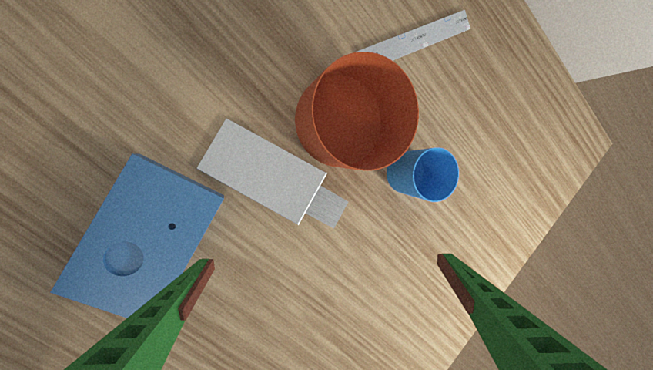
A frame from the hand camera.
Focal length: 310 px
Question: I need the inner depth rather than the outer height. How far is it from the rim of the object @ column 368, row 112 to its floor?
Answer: Approximately 0.099 meters.

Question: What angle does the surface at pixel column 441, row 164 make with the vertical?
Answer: Approximately 3 degrees.

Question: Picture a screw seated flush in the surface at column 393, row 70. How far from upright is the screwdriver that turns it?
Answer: Approximately 89 degrees.

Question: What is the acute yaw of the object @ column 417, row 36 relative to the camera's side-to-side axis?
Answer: Approximately 24 degrees.

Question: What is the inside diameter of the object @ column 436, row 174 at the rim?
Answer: Approximately 0.075 meters.

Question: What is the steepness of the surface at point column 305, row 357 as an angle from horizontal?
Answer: Approximately 0 degrees.

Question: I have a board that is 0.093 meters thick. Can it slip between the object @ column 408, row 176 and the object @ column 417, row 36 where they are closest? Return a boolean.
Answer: True

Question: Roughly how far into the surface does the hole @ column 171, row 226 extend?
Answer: Approximately 0.012 meters.

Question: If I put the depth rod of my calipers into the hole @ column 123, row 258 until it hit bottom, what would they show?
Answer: Approximately 0.007 meters.

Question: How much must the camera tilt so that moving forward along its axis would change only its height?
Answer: Approximately 18 degrees.

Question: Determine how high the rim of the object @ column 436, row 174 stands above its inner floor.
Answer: Approximately 0.080 meters.

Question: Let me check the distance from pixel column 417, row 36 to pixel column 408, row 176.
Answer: Approximately 0.239 meters.

